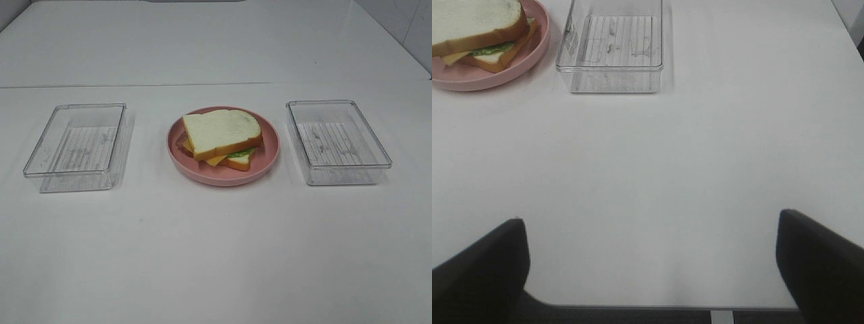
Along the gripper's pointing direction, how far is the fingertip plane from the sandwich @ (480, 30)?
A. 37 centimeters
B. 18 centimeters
A
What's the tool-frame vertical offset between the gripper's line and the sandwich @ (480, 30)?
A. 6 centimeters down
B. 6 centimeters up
B
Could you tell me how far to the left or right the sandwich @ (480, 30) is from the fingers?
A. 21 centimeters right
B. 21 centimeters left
B
